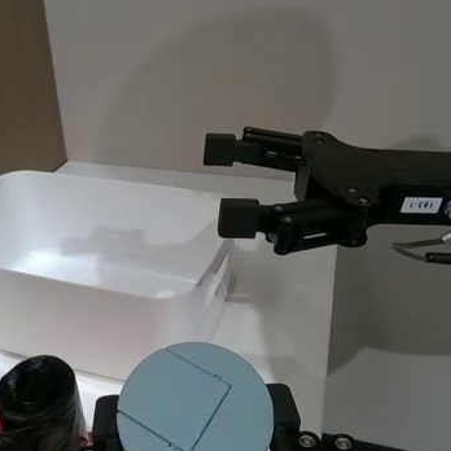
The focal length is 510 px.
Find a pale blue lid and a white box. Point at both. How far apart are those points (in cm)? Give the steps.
Pale blue lid: at (195, 404), depth ≈ 16.5 cm
White box: at (91, 272), depth ≈ 63.7 cm
Gap across the image ≈ 11.0 cm
Depth gap = 63.7 - 16.5 = 47.2 cm
Distance = √(gap across the image² + depth gap²) = √(11.0² + 47.2²) = 48.5 cm
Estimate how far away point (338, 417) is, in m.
1.115
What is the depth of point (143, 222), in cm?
60.9
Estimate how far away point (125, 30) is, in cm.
79.0
